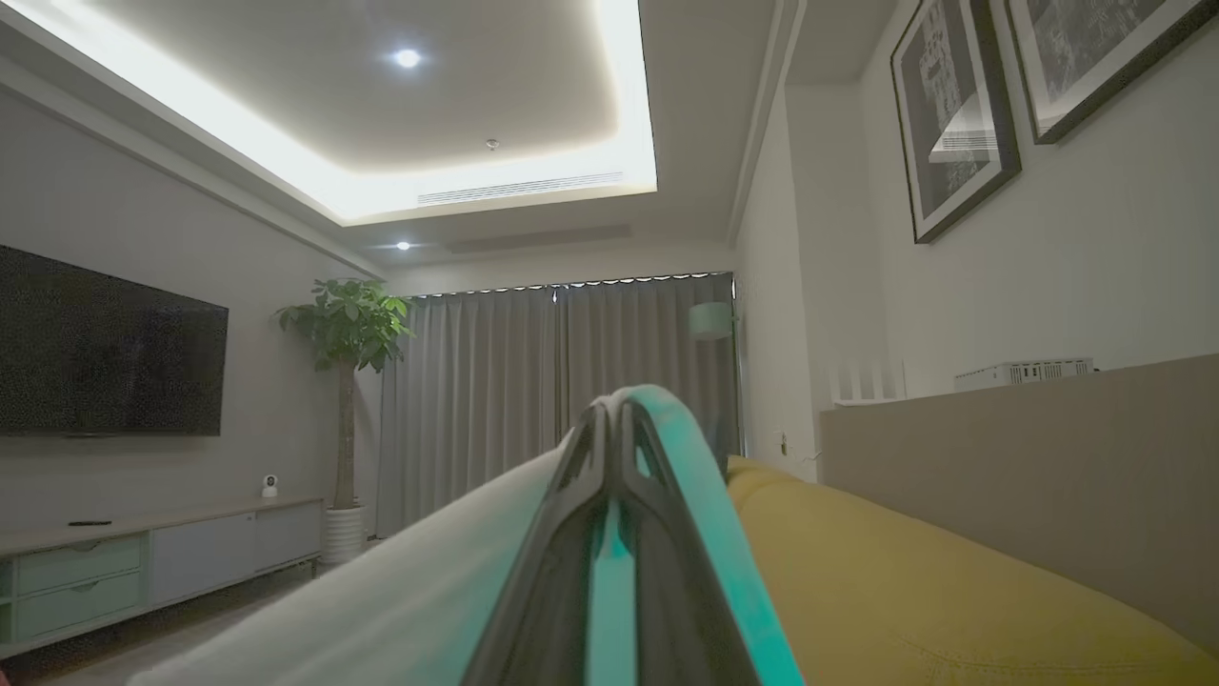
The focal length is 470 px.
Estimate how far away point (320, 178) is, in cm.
299.6
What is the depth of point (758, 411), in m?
2.859
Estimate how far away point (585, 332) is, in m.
3.907
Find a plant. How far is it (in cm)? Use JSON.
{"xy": [348, 325], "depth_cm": 329.6}
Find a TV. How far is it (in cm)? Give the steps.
Pixel: (106, 353)
Opposite edges: (112, 436), (114, 277)
Apparent span = sqrt((114 - 112)**2 + (436 - 277)**2) = 159 px
Real span ~ 72.3 cm
Distance from the camera = focal length * real span / apparent span = 470 * 72.3 / 159 = 213.7 cm
